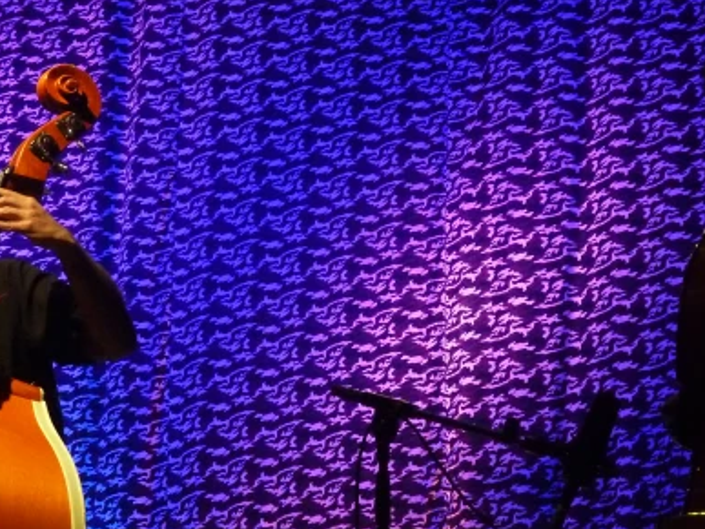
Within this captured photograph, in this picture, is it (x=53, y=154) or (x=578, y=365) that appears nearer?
(x=53, y=154)

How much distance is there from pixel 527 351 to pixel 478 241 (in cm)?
33

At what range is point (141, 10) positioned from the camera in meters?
4.35

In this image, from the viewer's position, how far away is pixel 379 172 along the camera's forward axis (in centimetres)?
404

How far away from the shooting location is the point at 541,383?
12.2 ft

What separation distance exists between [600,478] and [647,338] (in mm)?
375

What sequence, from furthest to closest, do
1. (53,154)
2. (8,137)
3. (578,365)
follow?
(8,137), (578,365), (53,154)

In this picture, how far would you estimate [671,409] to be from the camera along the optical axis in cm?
243

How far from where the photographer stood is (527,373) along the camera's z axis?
12.3 ft

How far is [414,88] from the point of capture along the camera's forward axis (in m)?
4.04

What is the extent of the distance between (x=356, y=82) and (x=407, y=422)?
3.25ft

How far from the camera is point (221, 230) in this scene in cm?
414

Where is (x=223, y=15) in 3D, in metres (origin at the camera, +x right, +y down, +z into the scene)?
(-0.39, -0.74, 4.28)

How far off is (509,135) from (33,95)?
1.50 m

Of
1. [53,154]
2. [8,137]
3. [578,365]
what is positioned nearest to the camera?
[53,154]

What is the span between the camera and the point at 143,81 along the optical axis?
14.0ft

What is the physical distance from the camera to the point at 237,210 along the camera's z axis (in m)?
4.14

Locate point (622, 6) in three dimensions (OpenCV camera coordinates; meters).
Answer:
(0.73, -0.70, 3.83)

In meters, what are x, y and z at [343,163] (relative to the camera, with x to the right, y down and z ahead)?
(-0.03, -0.29, 4.08)

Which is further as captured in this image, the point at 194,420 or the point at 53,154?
the point at 194,420

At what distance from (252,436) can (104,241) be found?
2.45ft

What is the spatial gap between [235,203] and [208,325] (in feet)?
1.18
